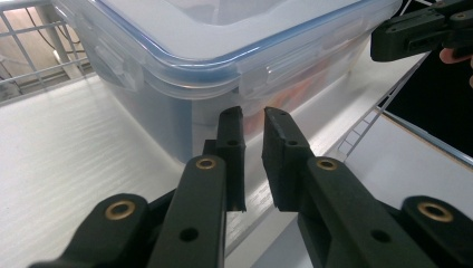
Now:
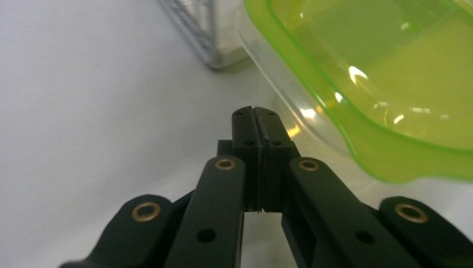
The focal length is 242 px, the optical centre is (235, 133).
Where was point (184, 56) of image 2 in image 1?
out of view
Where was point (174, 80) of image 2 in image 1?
out of view
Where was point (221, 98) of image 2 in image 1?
out of view
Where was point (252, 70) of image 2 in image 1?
out of view
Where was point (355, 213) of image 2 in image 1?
on the gripper
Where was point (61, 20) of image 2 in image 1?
out of view
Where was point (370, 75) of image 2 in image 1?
out of view
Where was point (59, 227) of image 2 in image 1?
out of view
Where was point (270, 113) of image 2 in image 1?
on the gripper
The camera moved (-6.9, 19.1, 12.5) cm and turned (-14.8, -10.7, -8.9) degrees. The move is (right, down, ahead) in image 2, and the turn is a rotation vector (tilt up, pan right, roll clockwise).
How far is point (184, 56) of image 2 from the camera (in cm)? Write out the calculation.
Match in image 1: out of view, so can't triangulate
Depth by eye ≈ 14.5 cm
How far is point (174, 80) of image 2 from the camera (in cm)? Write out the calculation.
Match in image 1: out of view, so can't triangulate
Depth by eye ≈ 13.6 cm
